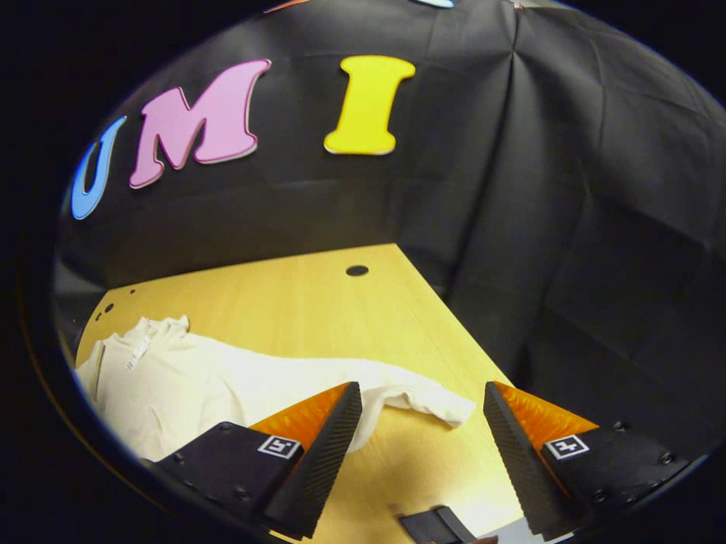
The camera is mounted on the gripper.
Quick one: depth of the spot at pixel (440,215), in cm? The spot at pixel (440,215) sits about 65.2 cm away.
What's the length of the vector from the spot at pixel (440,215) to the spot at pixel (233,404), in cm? Around 67.3 cm.
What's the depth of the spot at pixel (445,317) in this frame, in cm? About 39.3 cm from the camera.
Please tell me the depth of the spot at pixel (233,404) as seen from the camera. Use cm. The camera is 25.2 cm from the spot at pixel (233,404).
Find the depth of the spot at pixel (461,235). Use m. 0.666 m or so.
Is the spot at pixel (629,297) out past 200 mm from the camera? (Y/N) Y
